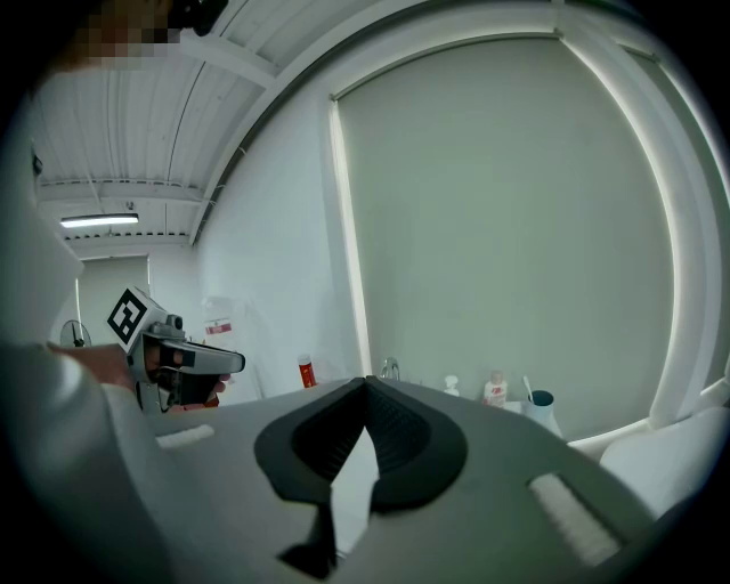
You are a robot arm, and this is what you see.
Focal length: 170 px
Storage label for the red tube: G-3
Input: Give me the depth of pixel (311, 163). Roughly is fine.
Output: 0.71 m
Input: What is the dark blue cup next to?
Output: a pinkish-white bottle
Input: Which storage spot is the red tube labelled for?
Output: G-3
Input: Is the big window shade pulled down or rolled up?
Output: pulled down
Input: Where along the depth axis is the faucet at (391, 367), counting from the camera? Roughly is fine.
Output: 0.52 m
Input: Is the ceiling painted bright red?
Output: no, it's white
